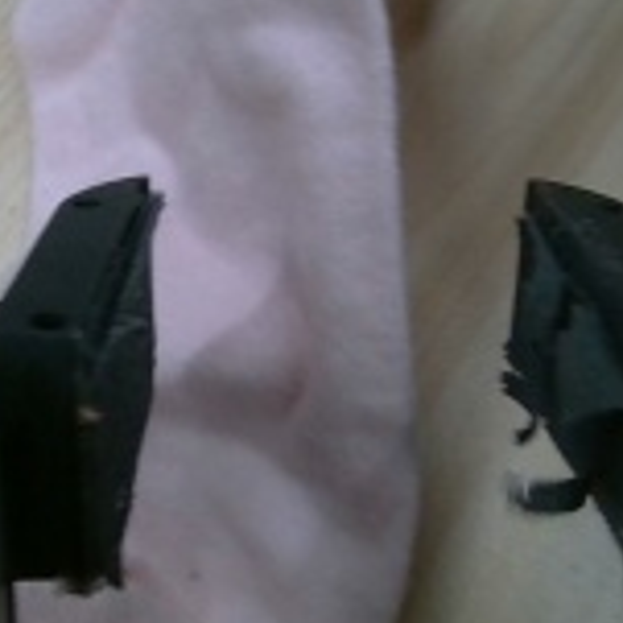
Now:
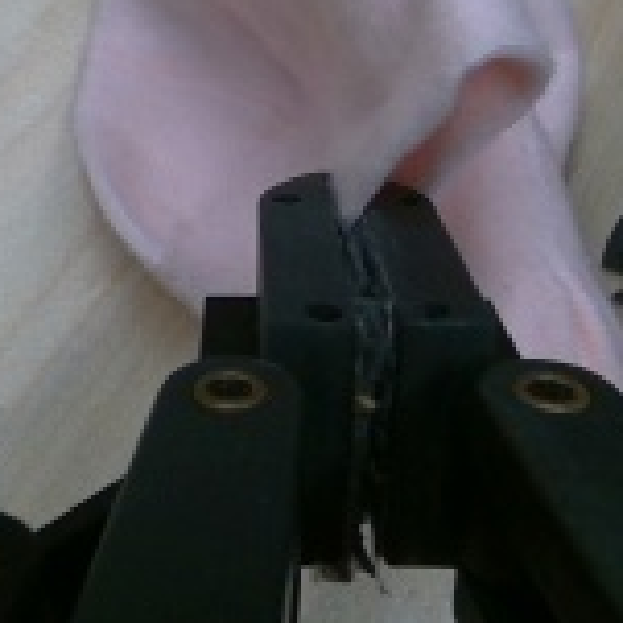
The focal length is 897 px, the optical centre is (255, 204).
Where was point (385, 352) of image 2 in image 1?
on the gripper
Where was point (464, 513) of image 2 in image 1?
on the gripper
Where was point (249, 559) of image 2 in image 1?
on the gripper
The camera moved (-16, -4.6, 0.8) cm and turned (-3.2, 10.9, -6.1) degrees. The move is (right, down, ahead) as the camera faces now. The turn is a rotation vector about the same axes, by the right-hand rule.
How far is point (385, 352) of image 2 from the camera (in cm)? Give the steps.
In image 1: it moves with the camera, so can't triangulate
Depth ≈ 7.9 cm
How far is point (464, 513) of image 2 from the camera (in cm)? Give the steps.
In image 1: it moves with the camera, so can't triangulate
Depth ≈ 7.5 cm
